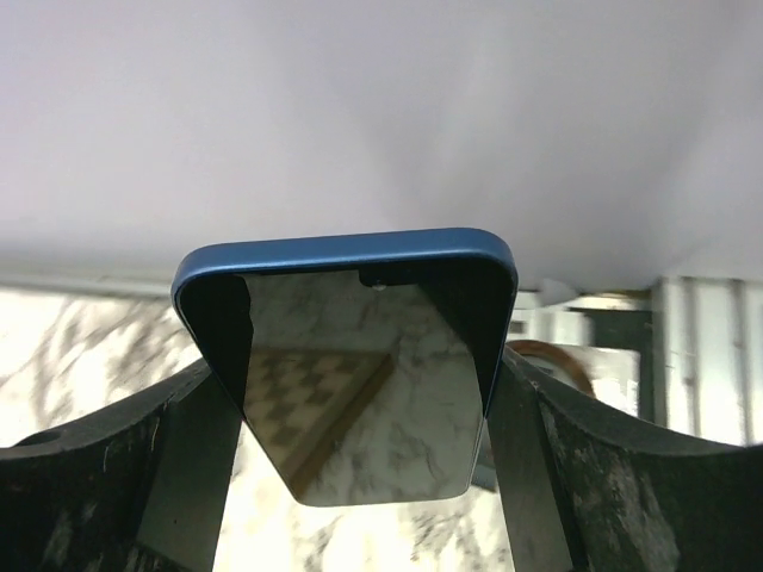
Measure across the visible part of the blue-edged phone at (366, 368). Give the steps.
Physical size ≈ 6.8 cm
Opposite edges: (219, 378), (499, 360)
Size in the image = √((499 - 219)² + (378 - 360)²) = 281 px
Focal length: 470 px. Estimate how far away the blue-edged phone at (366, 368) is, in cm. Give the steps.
Distance from the camera = focal length × physical size / size in the image = 470 × 6.8 / 281 = 11.4 cm
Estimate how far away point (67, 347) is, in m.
0.41
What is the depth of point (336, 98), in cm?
17.7
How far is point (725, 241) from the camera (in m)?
0.25
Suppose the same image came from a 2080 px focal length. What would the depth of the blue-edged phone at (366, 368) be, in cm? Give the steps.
Distance from the camera = focal length × physical size / size in the image = 2080 × 6.8 / 281 = 50.3 cm
